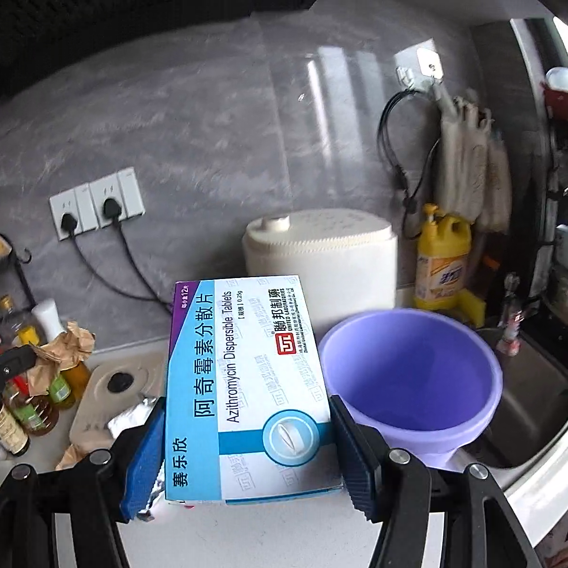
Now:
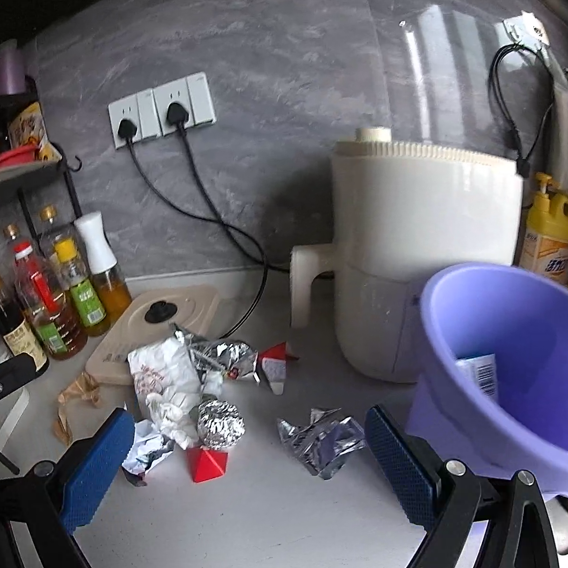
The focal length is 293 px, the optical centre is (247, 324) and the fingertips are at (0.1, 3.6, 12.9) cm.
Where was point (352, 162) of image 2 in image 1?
[258, 260]
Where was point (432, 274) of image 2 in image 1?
[325, 331]
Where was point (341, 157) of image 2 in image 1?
[250, 254]
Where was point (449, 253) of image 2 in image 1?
[339, 311]
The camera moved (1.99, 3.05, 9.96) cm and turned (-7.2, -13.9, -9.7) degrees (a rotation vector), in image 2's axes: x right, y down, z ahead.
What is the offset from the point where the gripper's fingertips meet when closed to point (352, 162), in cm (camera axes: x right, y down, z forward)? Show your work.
Same point in image 1: (258, 260)
Lens distortion: too large to triangulate
Depth by eye ~ 20.7 cm
Right of the camera ~ 8.8 cm
Down from the camera ~ -13.6 cm
Offset = (right, down, depth) - fingertips = (8.8, -13.6, 20.7) - (0.1, 3.6, 12.9) = (8.7, -17.2, 7.8) cm
Between the fingers? no
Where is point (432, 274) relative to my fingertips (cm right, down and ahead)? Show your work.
Same point in image 1: (325, 331)
Lens distortion: too large to triangulate
Depth by eye ~ 21.1 cm
Right of the camera ~ 15.7 cm
Down from the camera ~ -4.3 cm
Offset = (right, down, depth) - fingertips = (15.7, -4.3, 21.1) - (0.1, 3.6, 12.9) = (15.6, -7.9, 8.2) cm
Between the fingers? no
